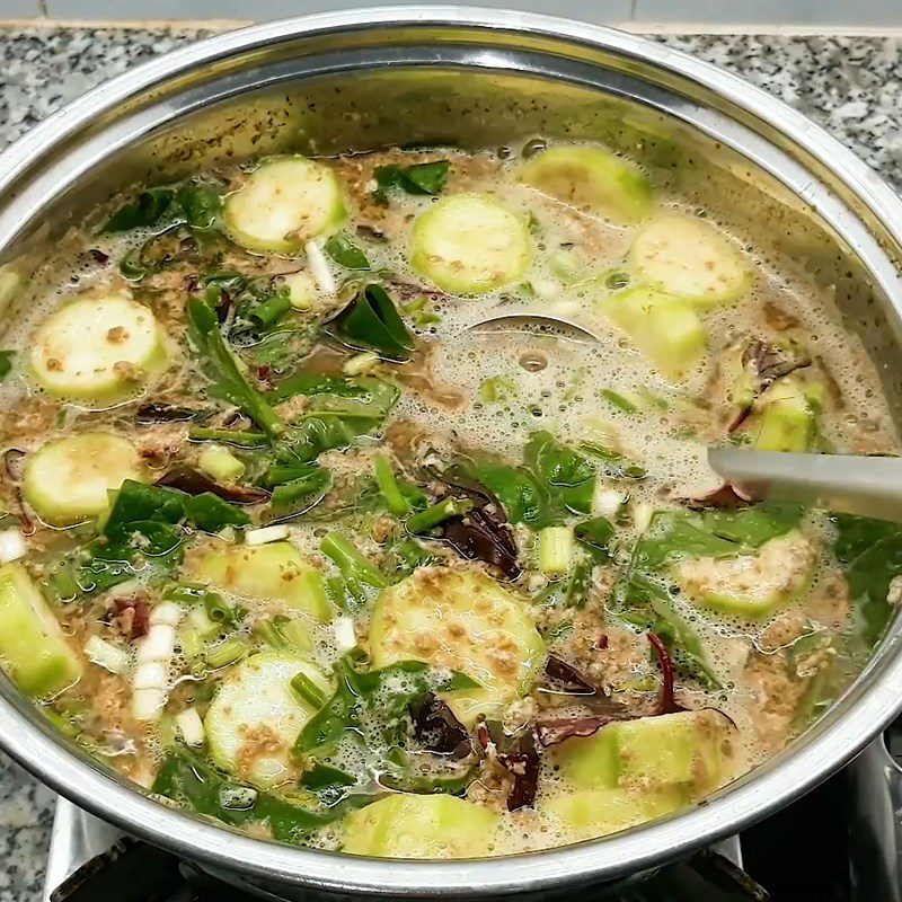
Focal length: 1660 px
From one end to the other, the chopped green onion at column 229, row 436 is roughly 2.7 centimeters.
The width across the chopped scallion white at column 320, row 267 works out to 0.7 centimeters.
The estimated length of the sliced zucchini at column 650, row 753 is 5.3 centimeters.
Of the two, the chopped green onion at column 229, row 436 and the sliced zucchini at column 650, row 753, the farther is the chopped green onion.
